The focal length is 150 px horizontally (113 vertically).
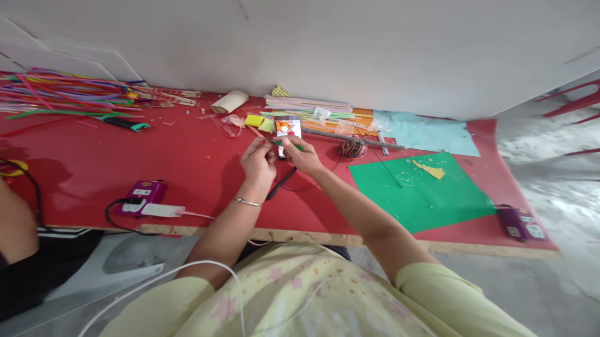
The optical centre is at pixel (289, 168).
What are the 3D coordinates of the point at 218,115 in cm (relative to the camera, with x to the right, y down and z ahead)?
(-23.2, -23.0, 48.2)

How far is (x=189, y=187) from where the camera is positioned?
0.38m

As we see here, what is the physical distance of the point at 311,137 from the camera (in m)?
0.46

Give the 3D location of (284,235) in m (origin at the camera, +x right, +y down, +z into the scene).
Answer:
(-0.012, 0.207, 0.347)

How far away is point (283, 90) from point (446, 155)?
24.40 inches

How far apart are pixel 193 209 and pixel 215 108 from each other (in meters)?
0.41

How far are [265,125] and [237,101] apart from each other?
150 mm

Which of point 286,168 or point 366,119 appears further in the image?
point 366,119

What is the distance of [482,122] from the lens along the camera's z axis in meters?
0.55

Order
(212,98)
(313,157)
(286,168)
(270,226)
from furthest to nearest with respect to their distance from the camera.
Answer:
(212,98)
(286,168)
(270,226)
(313,157)

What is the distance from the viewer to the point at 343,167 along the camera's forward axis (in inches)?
17.43

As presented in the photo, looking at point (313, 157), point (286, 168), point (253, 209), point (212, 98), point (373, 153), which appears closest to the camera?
point (253, 209)

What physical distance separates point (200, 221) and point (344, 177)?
15.67 inches

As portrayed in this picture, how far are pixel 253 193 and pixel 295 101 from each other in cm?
43.0

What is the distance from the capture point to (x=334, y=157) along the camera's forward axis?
455mm

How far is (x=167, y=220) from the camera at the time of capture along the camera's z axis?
339 mm

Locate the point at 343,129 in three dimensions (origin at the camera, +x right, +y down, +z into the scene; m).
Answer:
(0.184, -0.180, 0.506)

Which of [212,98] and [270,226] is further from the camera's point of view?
[212,98]

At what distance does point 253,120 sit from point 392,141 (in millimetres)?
476

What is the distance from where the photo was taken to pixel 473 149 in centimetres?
52.1

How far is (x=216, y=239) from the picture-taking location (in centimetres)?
26.0

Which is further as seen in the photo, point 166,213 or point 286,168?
point 286,168

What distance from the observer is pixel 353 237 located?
1.168 ft
